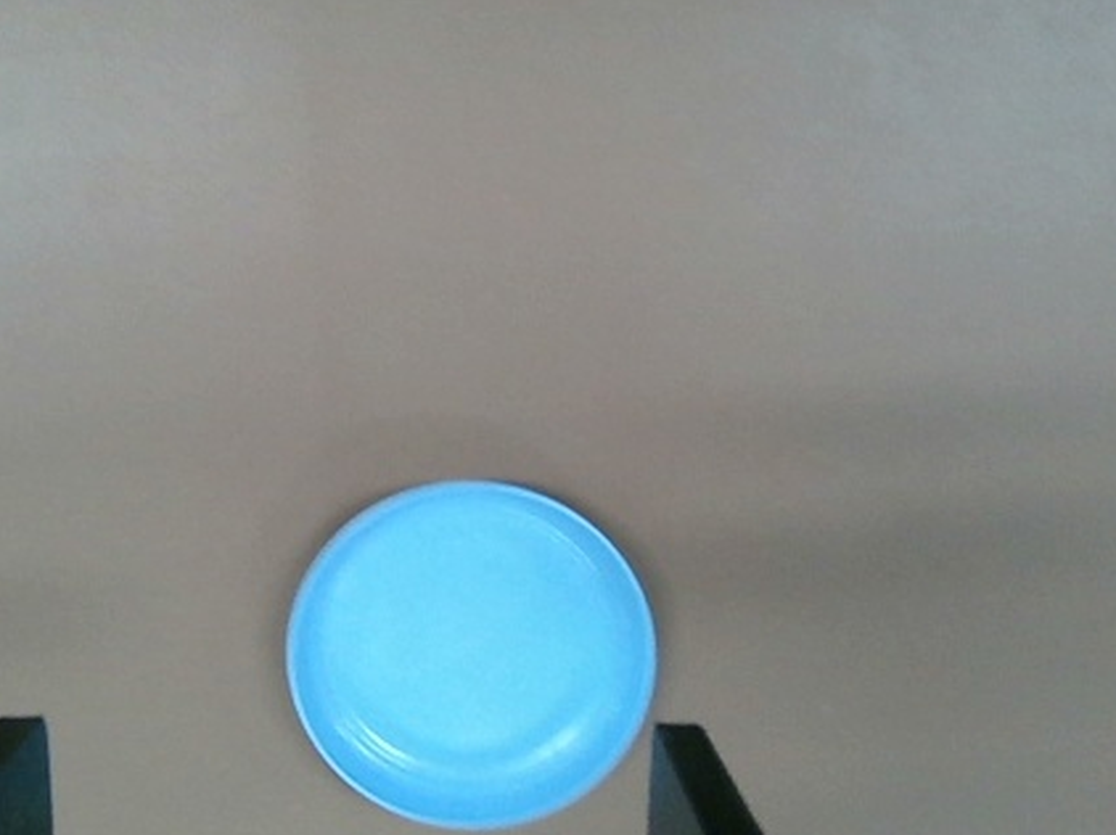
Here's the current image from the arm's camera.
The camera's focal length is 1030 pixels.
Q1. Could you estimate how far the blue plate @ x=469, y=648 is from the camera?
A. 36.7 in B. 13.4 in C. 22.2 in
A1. C

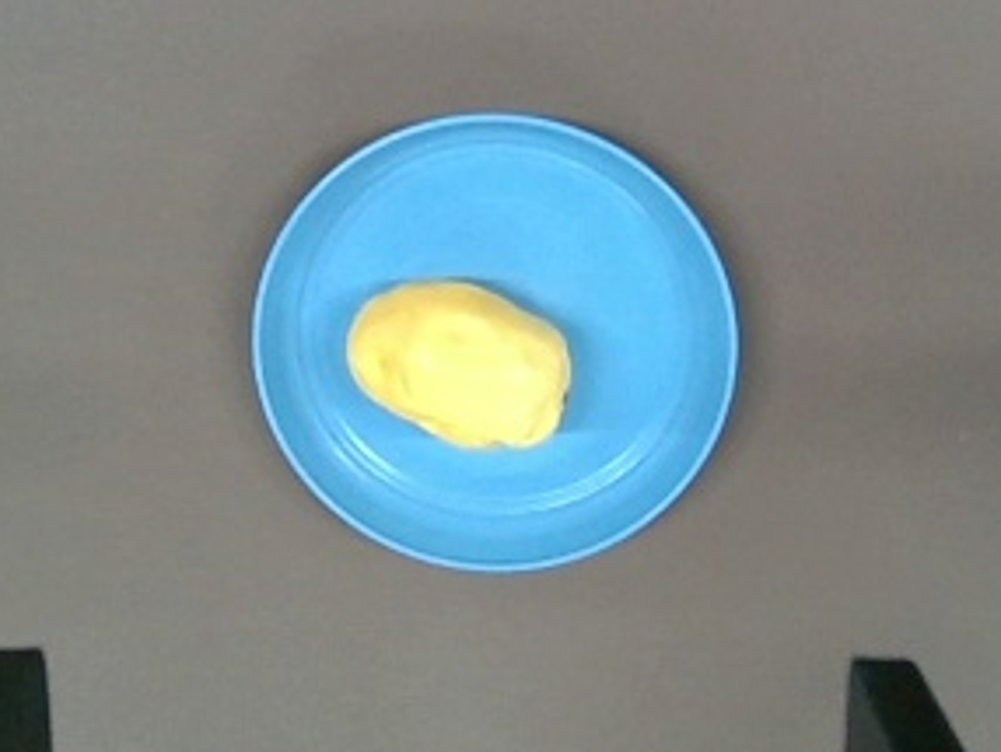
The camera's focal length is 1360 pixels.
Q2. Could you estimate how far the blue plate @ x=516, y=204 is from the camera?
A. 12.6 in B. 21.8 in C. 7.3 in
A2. B

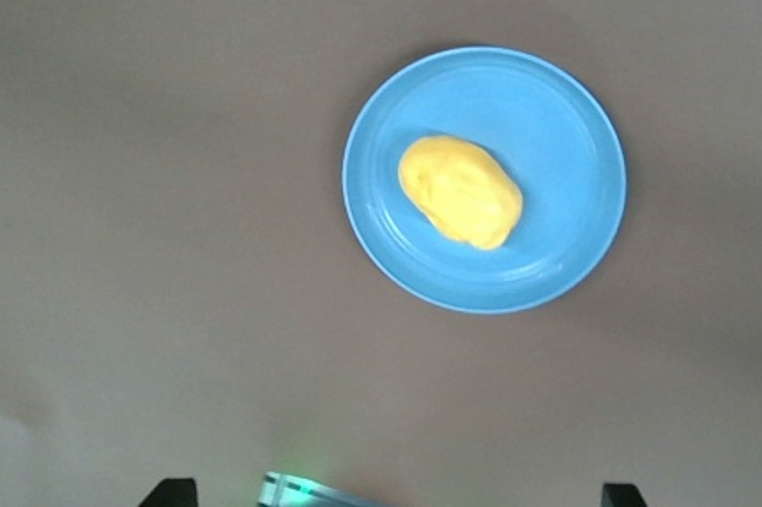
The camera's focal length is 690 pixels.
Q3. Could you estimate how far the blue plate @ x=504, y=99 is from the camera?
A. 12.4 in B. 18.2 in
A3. B

